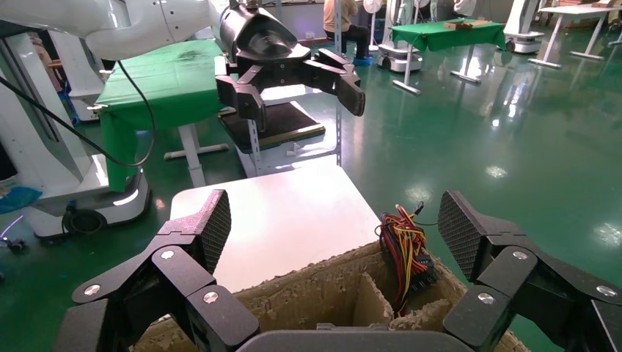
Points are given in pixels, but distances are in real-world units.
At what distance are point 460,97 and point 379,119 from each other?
1.17m

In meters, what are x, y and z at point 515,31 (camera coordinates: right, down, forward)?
(3.378, -2.491, 5.305)

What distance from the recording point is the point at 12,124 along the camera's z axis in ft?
4.92

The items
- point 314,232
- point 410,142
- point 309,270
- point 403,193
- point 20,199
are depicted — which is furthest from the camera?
point 410,142

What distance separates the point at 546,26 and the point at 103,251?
813.7cm

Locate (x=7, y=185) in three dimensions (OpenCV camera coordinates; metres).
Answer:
(-1.571, 0.027, 1.630)

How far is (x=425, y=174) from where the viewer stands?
2.36 metres

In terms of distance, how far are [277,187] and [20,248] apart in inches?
68.56

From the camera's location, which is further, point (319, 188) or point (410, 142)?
point (410, 142)

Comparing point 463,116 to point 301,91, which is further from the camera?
point 463,116

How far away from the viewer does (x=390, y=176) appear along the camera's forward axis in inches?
93.00

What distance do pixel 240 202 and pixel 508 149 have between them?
8.037 ft

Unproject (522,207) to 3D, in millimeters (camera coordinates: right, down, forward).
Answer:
(1315, 177, 1996)

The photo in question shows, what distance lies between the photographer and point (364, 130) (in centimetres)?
303.7

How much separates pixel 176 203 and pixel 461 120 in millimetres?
2904

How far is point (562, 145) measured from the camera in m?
2.64

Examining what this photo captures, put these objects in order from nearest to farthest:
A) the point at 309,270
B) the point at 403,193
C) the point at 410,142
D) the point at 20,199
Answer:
the point at 309,270 → the point at 20,199 → the point at 403,193 → the point at 410,142

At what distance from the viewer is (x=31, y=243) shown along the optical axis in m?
1.85

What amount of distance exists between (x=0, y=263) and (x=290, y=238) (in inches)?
73.67

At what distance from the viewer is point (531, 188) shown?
7.080 ft

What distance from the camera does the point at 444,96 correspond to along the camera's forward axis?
3722mm

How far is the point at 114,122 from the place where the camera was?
1346mm

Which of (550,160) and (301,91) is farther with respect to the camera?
(550,160)
